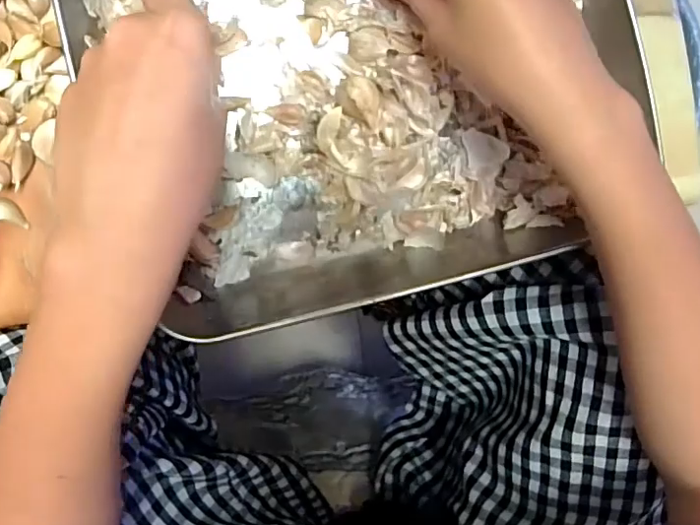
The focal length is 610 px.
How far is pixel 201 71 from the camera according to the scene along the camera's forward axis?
7.58 inches

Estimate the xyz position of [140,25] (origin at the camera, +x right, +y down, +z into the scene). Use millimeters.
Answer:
(-67, -80, 182)

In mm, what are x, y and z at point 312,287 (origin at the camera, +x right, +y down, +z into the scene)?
(-19, 12, 298)

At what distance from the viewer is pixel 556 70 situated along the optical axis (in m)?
0.208

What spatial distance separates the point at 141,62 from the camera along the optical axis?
182 millimetres

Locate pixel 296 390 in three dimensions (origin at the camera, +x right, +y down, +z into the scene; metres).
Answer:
(-0.056, 0.134, 0.626)

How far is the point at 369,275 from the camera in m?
0.302

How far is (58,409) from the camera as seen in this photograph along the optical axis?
7.42 inches

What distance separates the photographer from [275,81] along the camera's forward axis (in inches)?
10.83

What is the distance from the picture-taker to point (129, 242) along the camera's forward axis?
0.584ft

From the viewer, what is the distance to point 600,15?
274 millimetres

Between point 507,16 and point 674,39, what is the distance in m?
0.182

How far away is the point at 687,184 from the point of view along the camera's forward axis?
0.328 meters
